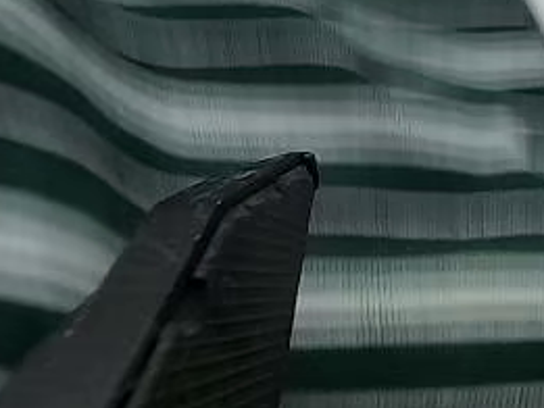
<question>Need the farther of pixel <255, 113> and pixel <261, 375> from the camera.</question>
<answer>pixel <255, 113></answer>
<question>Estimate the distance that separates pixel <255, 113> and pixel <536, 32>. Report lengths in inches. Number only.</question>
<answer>4.4</answer>
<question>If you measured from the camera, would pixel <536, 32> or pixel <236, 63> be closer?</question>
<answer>pixel <236, 63></answer>
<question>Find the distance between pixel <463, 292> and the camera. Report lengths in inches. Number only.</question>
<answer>5.3</answer>
